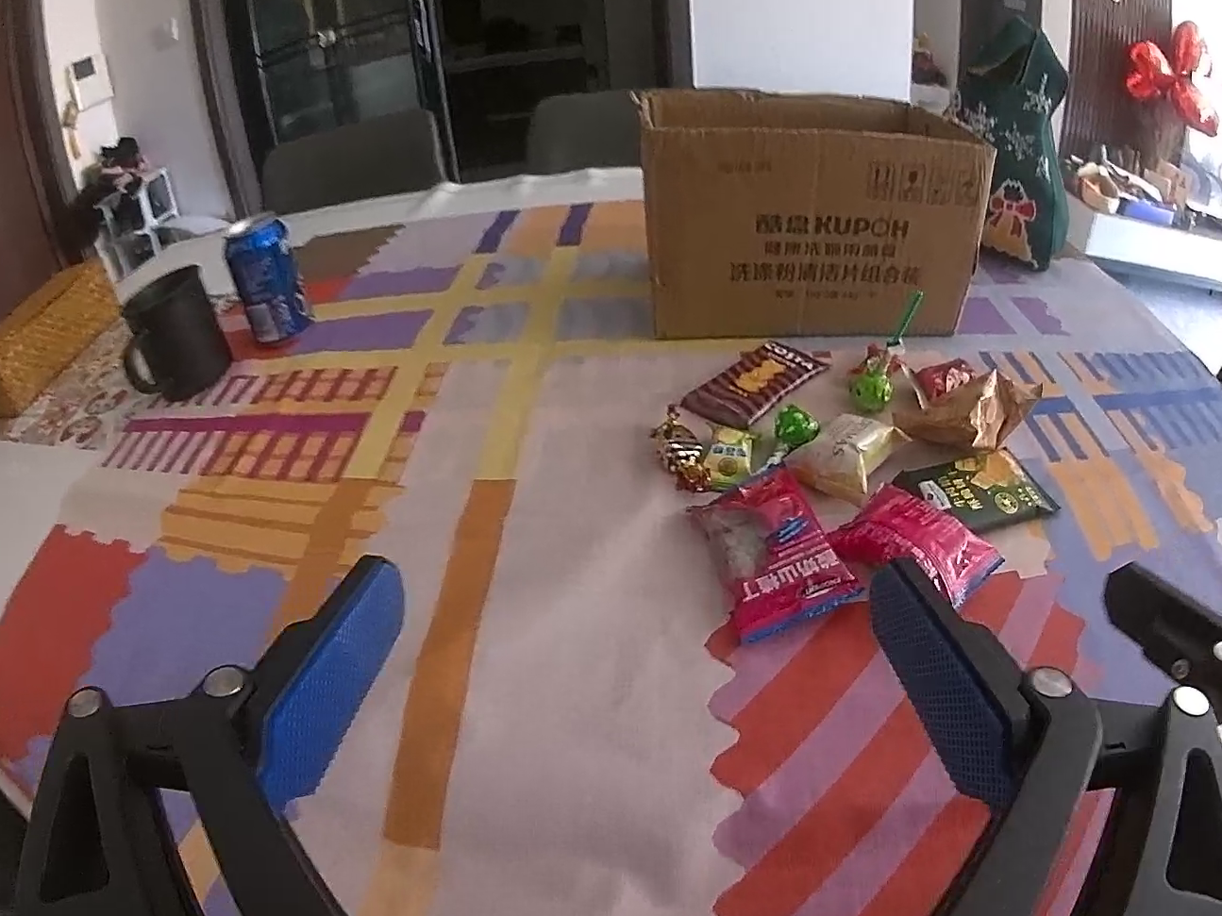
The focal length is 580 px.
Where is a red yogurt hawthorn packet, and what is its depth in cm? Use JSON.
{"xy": [781, 571], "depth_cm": 22.9}
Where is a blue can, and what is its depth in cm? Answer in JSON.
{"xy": [257, 251], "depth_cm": 39.4}
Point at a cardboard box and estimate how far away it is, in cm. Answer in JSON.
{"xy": [792, 213], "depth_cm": 33.5}
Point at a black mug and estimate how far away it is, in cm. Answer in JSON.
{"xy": [178, 341], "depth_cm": 37.1}
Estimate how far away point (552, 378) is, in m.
0.375
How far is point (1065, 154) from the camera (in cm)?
191.9
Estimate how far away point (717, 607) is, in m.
0.235
